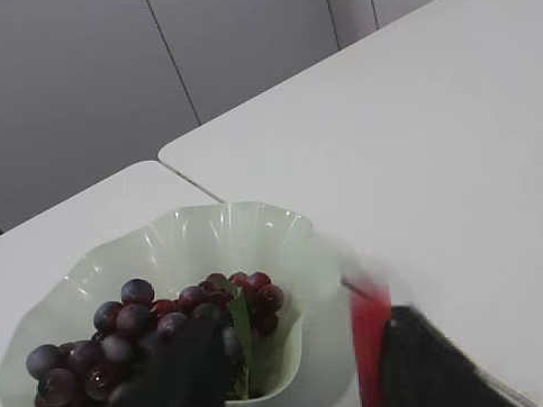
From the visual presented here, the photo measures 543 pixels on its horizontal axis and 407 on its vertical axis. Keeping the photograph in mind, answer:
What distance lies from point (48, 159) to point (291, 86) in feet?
1.581

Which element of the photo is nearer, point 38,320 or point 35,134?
point 38,320

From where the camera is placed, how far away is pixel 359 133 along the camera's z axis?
584 mm

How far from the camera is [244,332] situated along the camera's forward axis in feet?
0.982

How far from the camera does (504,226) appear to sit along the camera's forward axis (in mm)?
392

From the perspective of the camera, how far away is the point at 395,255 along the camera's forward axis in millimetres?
404

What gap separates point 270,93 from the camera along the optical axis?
77.0cm

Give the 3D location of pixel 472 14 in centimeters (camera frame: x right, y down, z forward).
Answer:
(28.5, -26.8, 77.2)

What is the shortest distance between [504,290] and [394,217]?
4.68 inches

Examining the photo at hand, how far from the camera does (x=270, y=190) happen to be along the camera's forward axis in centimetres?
54.4

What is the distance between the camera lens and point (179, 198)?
1.938 ft

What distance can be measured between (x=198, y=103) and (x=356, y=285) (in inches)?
31.10

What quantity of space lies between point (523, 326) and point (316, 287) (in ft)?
0.408

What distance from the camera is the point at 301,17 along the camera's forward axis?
1.178m

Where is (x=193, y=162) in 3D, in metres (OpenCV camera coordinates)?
(-0.091, -0.048, 0.657)

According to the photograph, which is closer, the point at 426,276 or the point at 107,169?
the point at 426,276

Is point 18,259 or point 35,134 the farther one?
point 35,134

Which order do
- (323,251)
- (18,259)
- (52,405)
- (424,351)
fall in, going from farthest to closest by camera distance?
(18,259) → (323,251) → (52,405) → (424,351)

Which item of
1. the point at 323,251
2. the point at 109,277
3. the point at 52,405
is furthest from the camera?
the point at 109,277

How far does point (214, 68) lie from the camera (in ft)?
3.625

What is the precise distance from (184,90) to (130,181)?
0.465 m

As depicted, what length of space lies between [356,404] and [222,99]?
899mm

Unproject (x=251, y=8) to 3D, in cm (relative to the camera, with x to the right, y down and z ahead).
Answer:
(-3.9, -38.8, 110.8)
